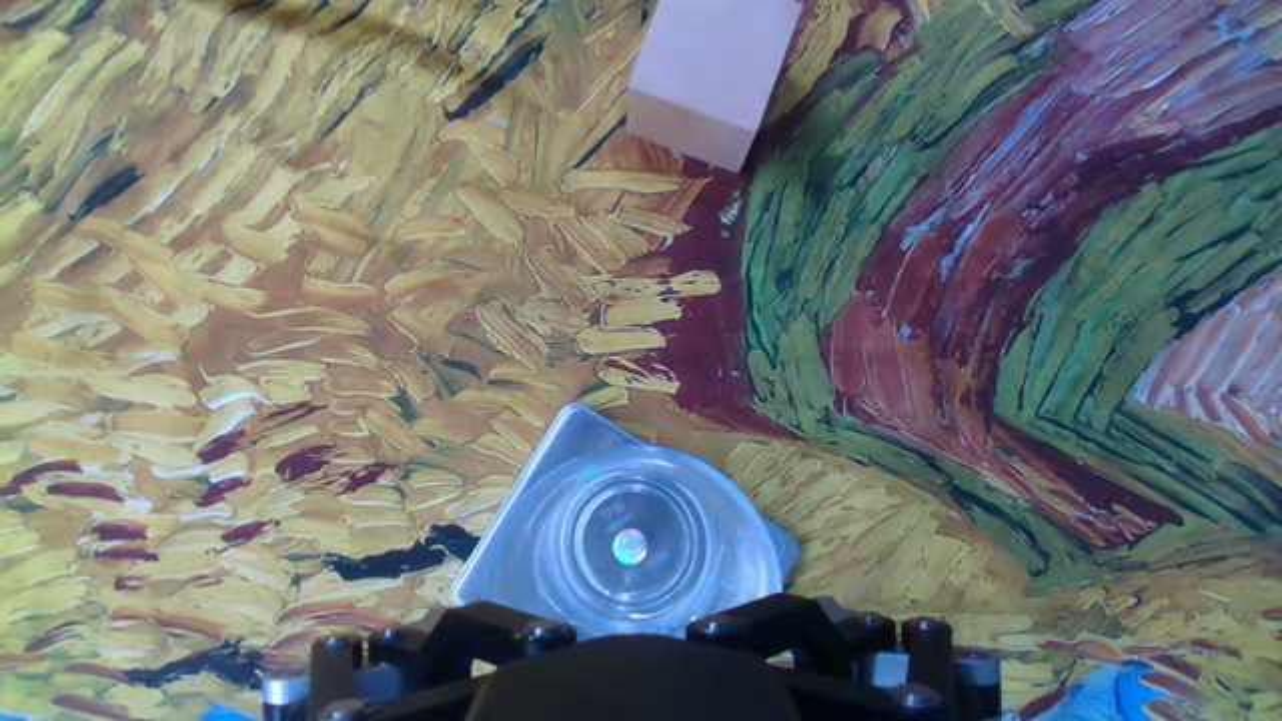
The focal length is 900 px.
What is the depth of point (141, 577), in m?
0.41
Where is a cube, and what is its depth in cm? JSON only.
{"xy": [714, 49], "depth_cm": 37.9}
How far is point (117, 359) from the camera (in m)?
0.42
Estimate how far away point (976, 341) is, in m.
0.43
